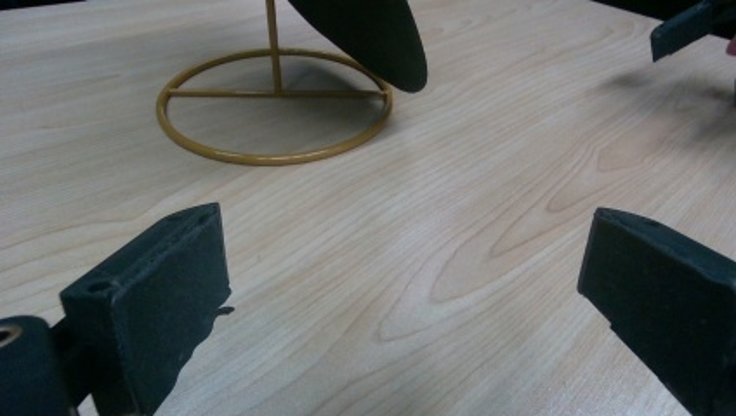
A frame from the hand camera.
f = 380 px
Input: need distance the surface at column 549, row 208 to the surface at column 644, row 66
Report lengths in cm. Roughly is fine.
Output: Measured in 3D, the distance from the surface at column 549, row 208 to the surface at column 644, row 66 is 26 cm.
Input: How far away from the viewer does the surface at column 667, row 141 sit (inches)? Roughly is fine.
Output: The depth of the surface at column 667, row 141 is 10 in.
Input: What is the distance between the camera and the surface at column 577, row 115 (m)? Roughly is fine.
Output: The surface at column 577, row 115 has a depth from the camera of 0.28 m.
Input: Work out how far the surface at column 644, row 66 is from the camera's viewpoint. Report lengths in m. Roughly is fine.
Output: The camera sees the surface at column 644, row 66 at a depth of 0.35 m.
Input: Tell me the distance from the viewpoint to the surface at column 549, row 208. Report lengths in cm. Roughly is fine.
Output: The distance from the camera to the surface at column 549, row 208 is 20 cm.
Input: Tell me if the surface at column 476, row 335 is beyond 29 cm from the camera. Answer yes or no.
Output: No.
